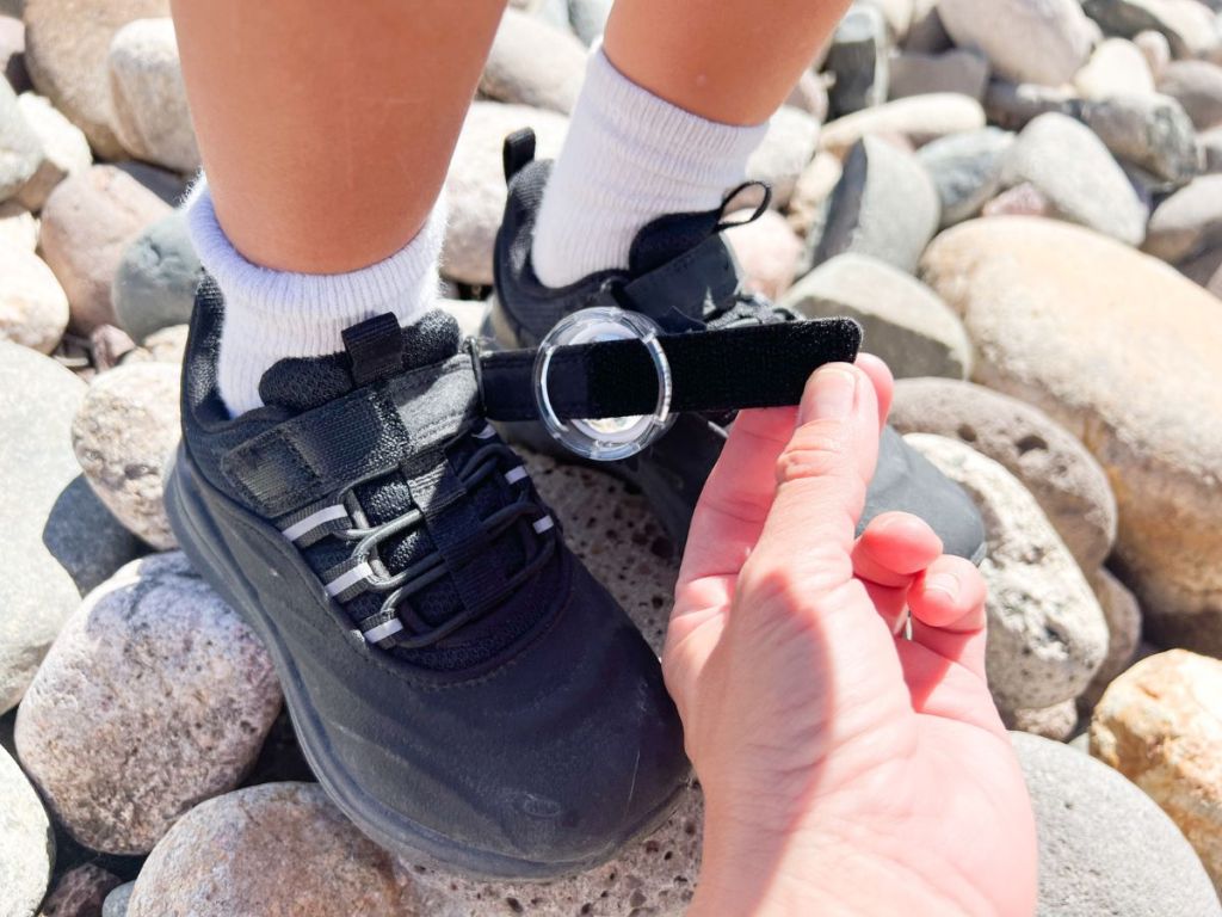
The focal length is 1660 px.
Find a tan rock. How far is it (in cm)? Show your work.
Location: (131, 444)
Endpoints: (125, 365), (136, 535)
Span in pixels = sqrt((136 - 125)**2 + (535 - 365)**2) = 170 px
True span ~ 5.6 cm
Depth = focal length * true span / span in pixels = 1660 * 5.6 / 170 = 54.7 cm
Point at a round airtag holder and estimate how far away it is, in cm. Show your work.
Location: (606, 428)
Endpoints: (598, 307), (611, 461)
Span in pixels = sqrt((611 - 598)**2 + (461 - 307)**2) = 155 px
True span ~ 4.4 cm
Depth = focal length * true span / span in pixels = 1660 * 4.4 / 155 = 47.1 cm
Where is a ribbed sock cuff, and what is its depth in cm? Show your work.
Location: (302, 299)
Endpoints: (226, 311), (437, 276)
Span in pixels = sqrt((437 - 226)**2 + (311 - 276)**2) = 214 px
True span ~ 5.6 cm
Depth = focal length * true span / span in pixels = 1660 * 5.6 / 214 = 43.4 cm
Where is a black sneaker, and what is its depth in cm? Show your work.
Location: (425, 608)
Endpoints: (201, 290), (602, 857)
Span in pixels = sqrt((602 - 201)**2 + (857 - 290)**2) = 694 px
True span ~ 19.0 cm
Depth = focal length * true span / span in pixels = 1660 * 19.0 / 694 = 45.4 cm
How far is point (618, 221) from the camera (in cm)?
51.0
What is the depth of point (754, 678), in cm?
39.8
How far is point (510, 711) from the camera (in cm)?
44.4
